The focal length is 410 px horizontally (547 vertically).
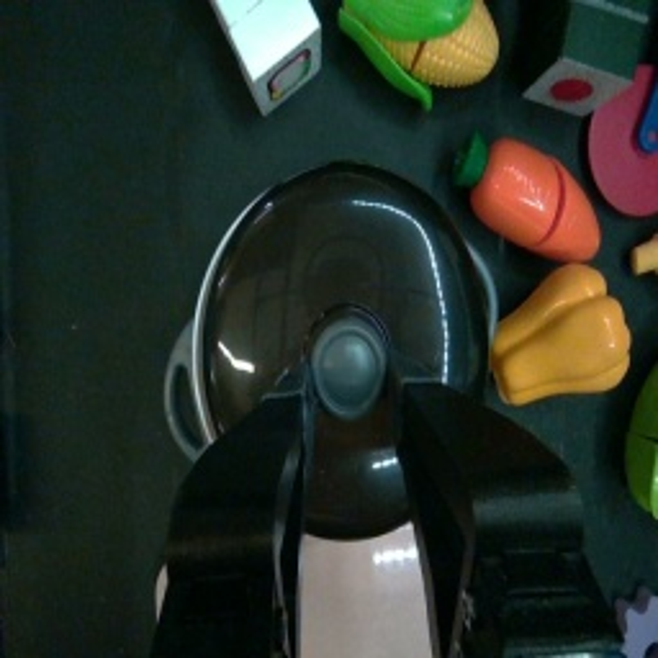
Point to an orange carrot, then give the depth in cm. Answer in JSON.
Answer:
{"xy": [535, 201], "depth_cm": 20.5}

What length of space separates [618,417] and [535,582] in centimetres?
22.8

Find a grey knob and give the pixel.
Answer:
(350, 355)

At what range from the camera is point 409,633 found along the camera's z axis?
246mm

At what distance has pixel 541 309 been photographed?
202 mm

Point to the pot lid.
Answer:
(335,258)

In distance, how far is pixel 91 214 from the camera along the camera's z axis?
0.763 feet

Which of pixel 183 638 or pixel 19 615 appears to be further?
pixel 19 615

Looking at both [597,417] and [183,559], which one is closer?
[183,559]

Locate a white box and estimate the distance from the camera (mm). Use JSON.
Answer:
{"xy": [260, 47], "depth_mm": 197}

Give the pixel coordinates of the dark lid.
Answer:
(350, 271)

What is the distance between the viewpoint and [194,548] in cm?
7.1

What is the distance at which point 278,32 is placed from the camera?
0.20 m

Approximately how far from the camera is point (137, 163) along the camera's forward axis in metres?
0.23

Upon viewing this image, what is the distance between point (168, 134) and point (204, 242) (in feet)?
0.17

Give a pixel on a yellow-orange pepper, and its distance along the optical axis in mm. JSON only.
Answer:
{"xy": [561, 330], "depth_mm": 193}

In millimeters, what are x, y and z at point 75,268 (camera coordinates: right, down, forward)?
(-148, -25, 232)

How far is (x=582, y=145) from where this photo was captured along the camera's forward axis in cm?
24.0

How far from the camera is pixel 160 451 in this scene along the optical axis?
236mm

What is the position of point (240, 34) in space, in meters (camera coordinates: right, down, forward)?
(-0.044, -0.107, 0.196)

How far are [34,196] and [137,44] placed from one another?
0.09 metres

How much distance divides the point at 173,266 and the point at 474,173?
0.567ft
